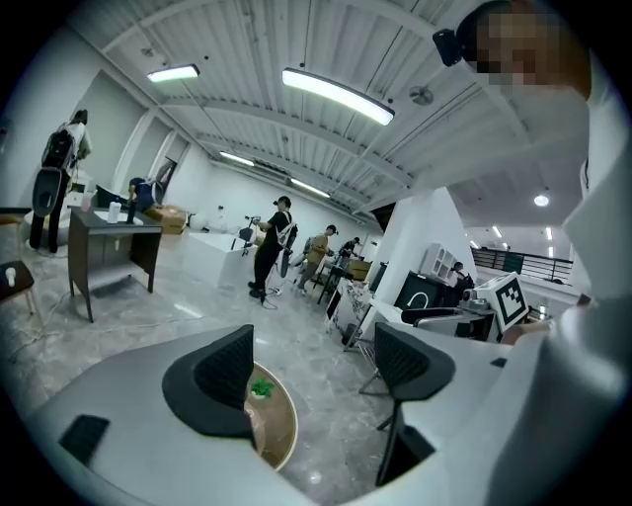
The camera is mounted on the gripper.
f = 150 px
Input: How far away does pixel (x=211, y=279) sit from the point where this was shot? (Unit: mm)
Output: About 1885mm.
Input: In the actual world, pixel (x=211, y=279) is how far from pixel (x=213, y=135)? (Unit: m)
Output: My estimate is 4.234m.
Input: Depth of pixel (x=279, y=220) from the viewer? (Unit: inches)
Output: Somewhere near 82.9in.
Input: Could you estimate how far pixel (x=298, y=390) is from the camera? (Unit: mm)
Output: About 955mm from the camera.
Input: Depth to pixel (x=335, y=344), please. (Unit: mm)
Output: It's roughly 1837mm from the lens.
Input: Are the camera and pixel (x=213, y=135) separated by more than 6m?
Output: No
